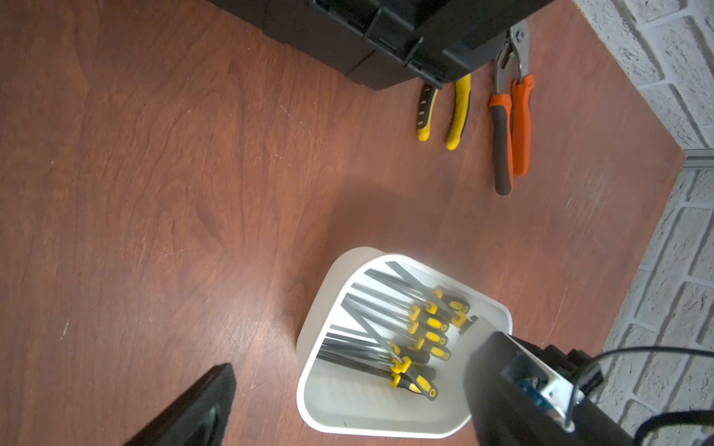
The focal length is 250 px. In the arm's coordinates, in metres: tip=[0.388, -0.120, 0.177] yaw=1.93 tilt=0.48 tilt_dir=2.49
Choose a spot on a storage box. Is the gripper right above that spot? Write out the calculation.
Storage box: pixel (308, 367)
Where the gripper would land: (283, 249)
Offset right in the picture: about 0.006 m
Offset up in the picture: about -0.076 m
Picture right, in the arm's axes = (cos(yaw), sin(yaw)) = (cos(1.93), sin(1.93)) = (-0.352, 0.936)
Picture up, in the arm's axes = (-sin(yaw), cos(yaw)) = (-0.936, -0.352)
Move = offset right * picture right + offset up * picture up = 0.006 * (-0.352, 0.936) + (-0.076) * (-0.936, -0.352) = (0.069, 0.032) m
Target = tip + move = (0.388, -0.120) + (0.069, 0.032) = (0.457, -0.088) m
Length of the move = sqrt(0.069^2 + 0.032^2) = 0.076 m
Lined up (within 0.02 m)? 0.076 >= 0.02, so no
